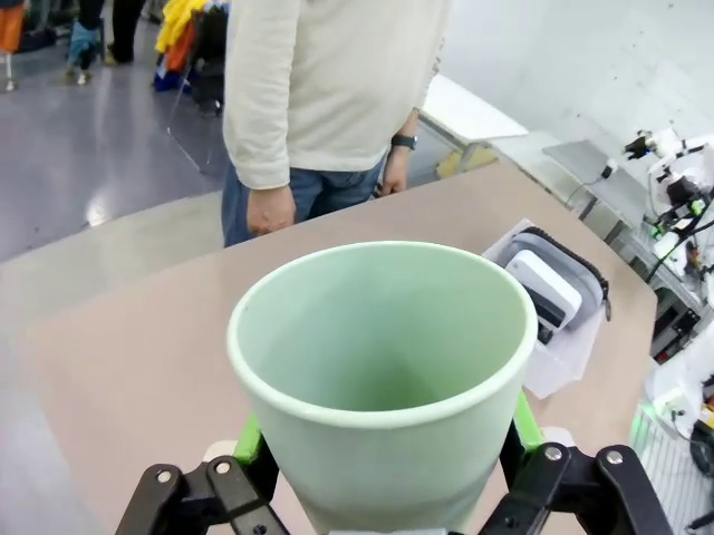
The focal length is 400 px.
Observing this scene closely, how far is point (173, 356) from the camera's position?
38.0cm

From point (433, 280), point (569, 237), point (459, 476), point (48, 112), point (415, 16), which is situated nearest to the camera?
point (459, 476)

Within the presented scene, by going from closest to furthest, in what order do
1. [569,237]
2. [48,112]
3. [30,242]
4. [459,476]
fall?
1. [459,476]
2. [569,237]
3. [30,242]
4. [48,112]

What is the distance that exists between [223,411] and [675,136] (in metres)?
2.049

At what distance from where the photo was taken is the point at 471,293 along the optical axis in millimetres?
118

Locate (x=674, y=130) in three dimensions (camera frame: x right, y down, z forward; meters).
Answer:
(2.496, -1.125, 2.335)

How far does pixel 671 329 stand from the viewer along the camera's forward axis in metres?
1.742

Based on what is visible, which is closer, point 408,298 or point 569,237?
point 408,298

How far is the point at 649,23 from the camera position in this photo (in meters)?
2.058

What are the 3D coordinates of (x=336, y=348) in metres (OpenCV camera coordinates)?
(-0.007, 0.025, 0.136)

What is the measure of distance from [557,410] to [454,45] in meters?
2.516

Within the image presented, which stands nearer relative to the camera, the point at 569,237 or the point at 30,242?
the point at 569,237

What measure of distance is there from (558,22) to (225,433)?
11.685ft

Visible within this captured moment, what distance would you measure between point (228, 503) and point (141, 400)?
0.316 meters

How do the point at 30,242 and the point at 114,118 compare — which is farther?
the point at 114,118

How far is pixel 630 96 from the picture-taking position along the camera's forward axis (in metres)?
2.469

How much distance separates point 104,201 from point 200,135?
785 millimetres

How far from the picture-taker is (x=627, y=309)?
76.6 cm

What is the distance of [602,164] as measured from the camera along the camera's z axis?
6.759 feet

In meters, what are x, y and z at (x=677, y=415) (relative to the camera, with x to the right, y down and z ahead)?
(0.813, 0.359, 0.748)

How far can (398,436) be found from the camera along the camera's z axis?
0.071 meters

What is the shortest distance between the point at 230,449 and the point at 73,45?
3.333 metres

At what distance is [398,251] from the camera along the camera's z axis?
0.413 feet
